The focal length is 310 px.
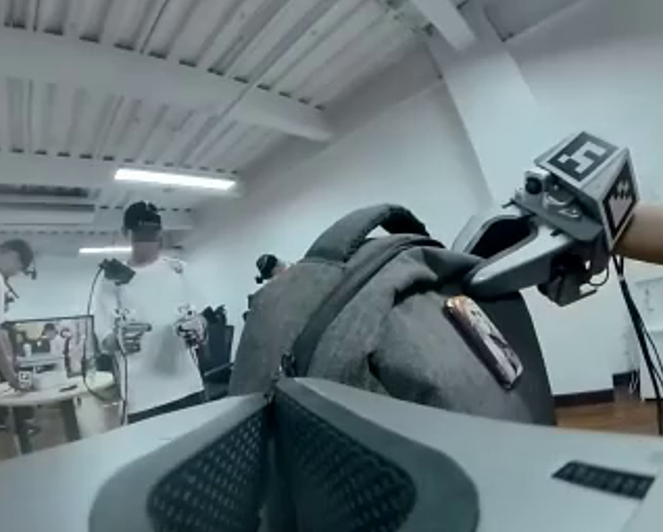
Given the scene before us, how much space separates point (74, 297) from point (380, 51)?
523.1 cm

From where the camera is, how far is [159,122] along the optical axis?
8.306 feet

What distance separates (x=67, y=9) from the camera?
1077 mm

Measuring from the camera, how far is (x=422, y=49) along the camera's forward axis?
8.072ft

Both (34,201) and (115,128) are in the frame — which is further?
(34,201)

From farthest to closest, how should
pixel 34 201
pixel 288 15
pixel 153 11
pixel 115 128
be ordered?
pixel 34 201 > pixel 115 128 > pixel 288 15 > pixel 153 11

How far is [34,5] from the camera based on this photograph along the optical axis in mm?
922

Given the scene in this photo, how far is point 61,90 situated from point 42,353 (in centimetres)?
375.0

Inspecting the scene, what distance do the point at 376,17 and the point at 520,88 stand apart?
119.7cm

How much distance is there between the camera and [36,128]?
190.5 centimetres

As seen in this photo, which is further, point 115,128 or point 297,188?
point 297,188

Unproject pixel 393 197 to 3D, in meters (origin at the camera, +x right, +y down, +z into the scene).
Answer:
(0.586, -0.636, 2.926)

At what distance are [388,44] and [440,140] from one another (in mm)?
958

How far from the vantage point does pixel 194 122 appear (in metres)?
2.709

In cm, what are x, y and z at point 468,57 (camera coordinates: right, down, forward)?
(112.6, -157.2, 210.6)

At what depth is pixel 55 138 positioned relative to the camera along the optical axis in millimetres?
2158

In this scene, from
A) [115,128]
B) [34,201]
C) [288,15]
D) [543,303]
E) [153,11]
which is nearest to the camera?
[153,11]

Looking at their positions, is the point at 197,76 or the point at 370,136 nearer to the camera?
the point at 197,76

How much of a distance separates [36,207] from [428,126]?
4524 millimetres

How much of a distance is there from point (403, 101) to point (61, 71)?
2.733 meters

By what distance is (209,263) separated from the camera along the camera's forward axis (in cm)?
483.8

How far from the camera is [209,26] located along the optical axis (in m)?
1.671

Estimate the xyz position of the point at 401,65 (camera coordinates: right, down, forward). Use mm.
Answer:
(714, -1837, 2612)
